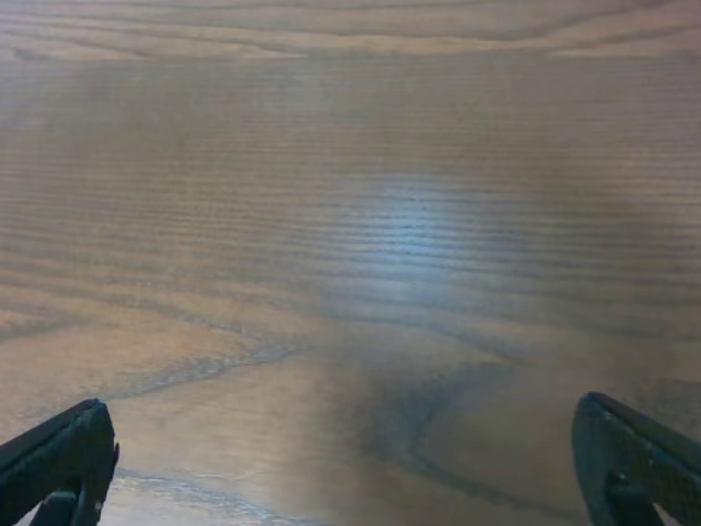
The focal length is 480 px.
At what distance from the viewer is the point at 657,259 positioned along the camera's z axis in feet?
0.661

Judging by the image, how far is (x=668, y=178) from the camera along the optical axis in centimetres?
22.0

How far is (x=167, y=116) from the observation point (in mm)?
268

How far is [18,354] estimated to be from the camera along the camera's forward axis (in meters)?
0.204

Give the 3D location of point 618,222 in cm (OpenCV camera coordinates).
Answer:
(11.8, -1.8, 21.1)

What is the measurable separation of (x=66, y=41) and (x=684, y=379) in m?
0.393

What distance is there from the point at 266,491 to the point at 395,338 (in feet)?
0.247

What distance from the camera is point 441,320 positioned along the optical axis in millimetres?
196

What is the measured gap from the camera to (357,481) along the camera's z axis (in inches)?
6.70

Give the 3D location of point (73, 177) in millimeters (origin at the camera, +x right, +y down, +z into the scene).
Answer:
(-151, -47, 251)

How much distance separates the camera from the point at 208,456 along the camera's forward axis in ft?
0.584

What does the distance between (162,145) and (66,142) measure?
60mm

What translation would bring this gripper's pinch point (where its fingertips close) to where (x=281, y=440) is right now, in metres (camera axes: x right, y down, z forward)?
(-0.023, 0.033, 0.084)

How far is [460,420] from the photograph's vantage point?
0.582 ft

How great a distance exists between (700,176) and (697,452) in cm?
19.6

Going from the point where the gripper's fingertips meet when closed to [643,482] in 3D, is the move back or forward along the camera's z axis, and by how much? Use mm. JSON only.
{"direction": "back", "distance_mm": 22}

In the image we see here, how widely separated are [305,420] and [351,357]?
30mm

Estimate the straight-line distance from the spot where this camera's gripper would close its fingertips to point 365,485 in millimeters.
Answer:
87

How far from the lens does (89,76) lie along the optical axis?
0.291 meters

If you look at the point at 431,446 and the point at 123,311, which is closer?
the point at 431,446

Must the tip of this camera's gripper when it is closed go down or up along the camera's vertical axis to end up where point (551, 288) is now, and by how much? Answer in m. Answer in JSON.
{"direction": "up", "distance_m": 0.024}

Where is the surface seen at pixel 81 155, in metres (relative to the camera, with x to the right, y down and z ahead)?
(-0.151, -0.060, 0.259)

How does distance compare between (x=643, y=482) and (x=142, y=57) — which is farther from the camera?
(x=142, y=57)

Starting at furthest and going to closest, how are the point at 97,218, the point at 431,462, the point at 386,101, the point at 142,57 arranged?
1. the point at 142,57
2. the point at 386,101
3. the point at 97,218
4. the point at 431,462

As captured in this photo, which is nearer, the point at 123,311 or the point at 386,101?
the point at 123,311

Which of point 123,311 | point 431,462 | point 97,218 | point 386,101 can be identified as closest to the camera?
point 431,462

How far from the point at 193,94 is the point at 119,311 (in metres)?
0.138
